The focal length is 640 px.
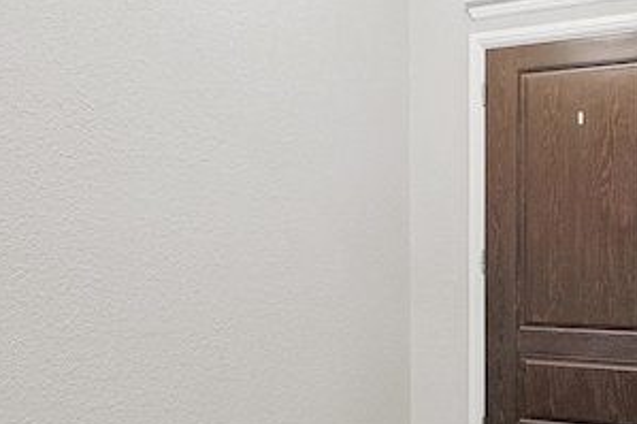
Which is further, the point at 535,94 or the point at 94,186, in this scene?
the point at 535,94

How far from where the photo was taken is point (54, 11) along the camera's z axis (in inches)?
57.7

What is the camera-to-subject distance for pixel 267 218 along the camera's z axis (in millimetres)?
2039

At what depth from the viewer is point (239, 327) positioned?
1.91m

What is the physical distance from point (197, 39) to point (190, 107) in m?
0.19

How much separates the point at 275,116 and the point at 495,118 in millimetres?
1178

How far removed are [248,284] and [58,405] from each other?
2.12 feet

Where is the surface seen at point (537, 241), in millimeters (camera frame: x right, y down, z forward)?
(972, 131, 2694)

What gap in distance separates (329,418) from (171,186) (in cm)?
108

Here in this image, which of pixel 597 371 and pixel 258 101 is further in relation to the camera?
pixel 597 371

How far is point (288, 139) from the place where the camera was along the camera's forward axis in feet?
7.06

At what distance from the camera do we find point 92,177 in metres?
1.52

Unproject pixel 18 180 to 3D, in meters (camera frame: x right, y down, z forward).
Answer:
(-0.57, -0.06, 1.38)

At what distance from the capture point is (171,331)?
1.69 m

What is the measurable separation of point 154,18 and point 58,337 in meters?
0.79

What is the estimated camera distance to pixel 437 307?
2.91m

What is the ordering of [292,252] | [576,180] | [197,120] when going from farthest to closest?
[576,180] > [292,252] > [197,120]

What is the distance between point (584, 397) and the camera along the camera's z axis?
254 centimetres

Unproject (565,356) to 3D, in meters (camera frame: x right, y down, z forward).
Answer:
(1.07, 0.63, 2.61)

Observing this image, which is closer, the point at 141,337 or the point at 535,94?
the point at 141,337

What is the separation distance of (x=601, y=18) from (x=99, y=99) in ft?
6.73

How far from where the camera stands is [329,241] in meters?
2.35

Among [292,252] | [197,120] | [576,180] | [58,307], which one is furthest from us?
[576,180]
